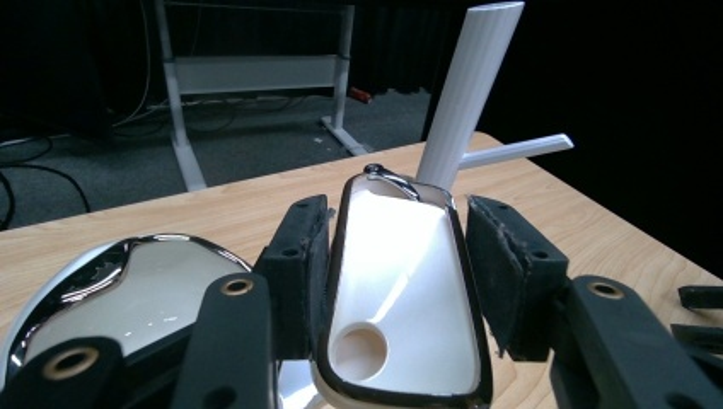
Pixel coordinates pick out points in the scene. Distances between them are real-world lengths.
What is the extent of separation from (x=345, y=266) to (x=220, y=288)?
3.0cm

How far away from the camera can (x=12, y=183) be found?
126.8 cm

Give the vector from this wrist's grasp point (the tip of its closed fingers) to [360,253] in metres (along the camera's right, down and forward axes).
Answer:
(-0.010, 0.004, -0.024)

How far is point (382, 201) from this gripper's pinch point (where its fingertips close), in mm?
17

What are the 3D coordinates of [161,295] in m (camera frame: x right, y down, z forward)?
(-0.130, 0.059, 0.239)

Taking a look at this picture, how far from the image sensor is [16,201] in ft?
3.964

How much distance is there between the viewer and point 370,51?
6.964ft

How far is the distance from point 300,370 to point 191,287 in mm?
99

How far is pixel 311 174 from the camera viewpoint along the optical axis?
0.483m

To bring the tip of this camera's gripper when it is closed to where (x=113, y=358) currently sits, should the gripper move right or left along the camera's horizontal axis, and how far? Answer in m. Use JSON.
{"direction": "left", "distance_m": 0.045}

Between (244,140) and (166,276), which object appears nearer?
(166,276)

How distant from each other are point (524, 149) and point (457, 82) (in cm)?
4.3

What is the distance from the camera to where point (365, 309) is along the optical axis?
0.081 metres

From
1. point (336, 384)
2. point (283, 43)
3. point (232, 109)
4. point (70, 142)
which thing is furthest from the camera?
point (232, 109)

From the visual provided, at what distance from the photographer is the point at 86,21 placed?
1.389 metres

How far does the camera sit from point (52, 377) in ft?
0.158

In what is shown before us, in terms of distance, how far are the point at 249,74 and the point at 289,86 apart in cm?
17.9

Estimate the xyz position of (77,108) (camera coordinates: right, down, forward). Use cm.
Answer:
(-95.7, -32.6, 123.6)

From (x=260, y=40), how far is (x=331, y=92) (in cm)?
50.9

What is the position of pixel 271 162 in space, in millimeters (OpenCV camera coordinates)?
(-379, -178, 1565)

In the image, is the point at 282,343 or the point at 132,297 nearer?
the point at 282,343

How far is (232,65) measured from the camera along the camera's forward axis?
1.440m

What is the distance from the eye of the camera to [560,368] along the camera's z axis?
2.67 inches

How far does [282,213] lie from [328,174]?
99 mm

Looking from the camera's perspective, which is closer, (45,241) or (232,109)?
(45,241)

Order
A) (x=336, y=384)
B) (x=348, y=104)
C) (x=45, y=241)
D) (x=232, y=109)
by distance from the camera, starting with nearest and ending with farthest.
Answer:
1. (x=336, y=384)
2. (x=45, y=241)
3. (x=232, y=109)
4. (x=348, y=104)

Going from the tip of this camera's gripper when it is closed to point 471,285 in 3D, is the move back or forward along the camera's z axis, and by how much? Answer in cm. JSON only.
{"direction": "back", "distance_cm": 2.7}
